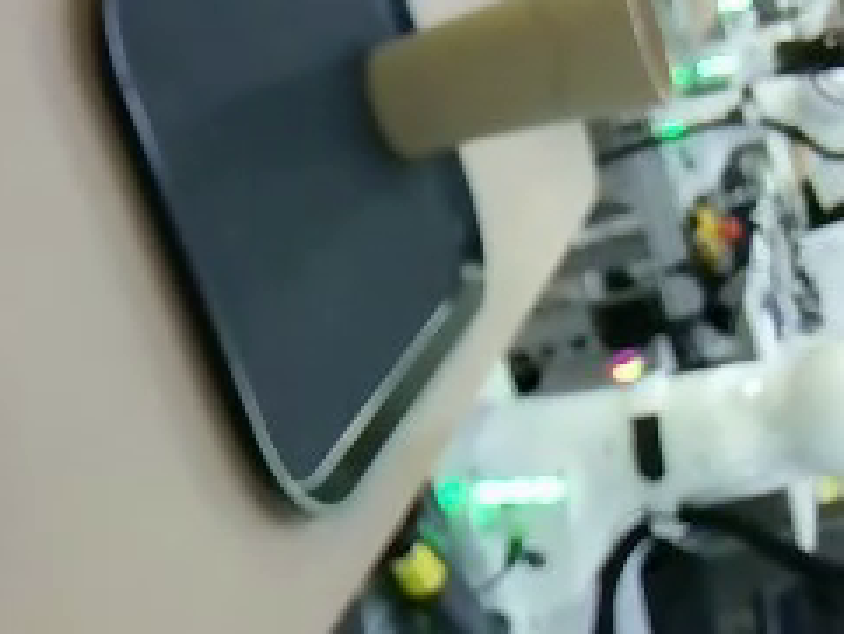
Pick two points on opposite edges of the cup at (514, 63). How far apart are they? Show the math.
Actual size ≈ 7.0 cm
Edges: (501, 0), (529, 127)
Apparent size = √((529 − 501)² + (127 − 0)²) = 130 px
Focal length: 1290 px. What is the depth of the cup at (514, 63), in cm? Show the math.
Depth = focal length × actual size ÷ apparent size = 1290 × 7.0 ÷ 130 = 69.5 cm
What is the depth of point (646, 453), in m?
1.014
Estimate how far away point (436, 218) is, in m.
0.756
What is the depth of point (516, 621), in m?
1.068
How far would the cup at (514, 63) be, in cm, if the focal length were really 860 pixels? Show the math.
Depth = focal length × actual size ÷ apparent size = 860 × 7.0 ÷ 130 = 46.3 cm
